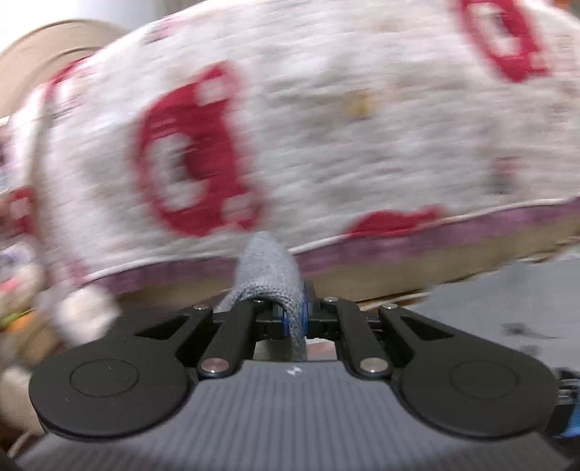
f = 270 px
<question>From the camera's point of view, is the spot at pixel (261, 417) or the spot at pixel (100, 309) farther away?</question>
<answer>The spot at pixel (100, 309)</answer>
<question>distance camera the purple frill at (326, 255)
A rough figure will do.</question>
<answer>436 millimetres</answer>
<question>Which has the lower depth value, the spot at pixel (352, 359) or the spot at pixel (280, 194)?</question>
<answer>The spot at pixel (352, 359)</answer>
<question>From this vantage point, how far off is the spot at pixel (245, 200)? A rough figure will do.</question>
<answer>408 millimetres</answer>
<question>Depth of the spot at pixel (383, 121) from the viewer? A rough figure will do.</question>
<answer>362 millimetres</answer>
<question>In this picture, how far from the camera is the spot at pixel (499, 85)? A rough figure will do.</question>
<answer>322 millimetres</answer>
<question>how far away is the purple frill at (326, 255) from the spot at pixel (100, 309)
A rough figure will do.</question>
<answer>401 millimetres</answer>
<question>How much is the distance from the spot at pixel (352, 359) to the spot at pixel (261, 417)? A rough figure will do.</question>
<answer>29 millimetres</answer>
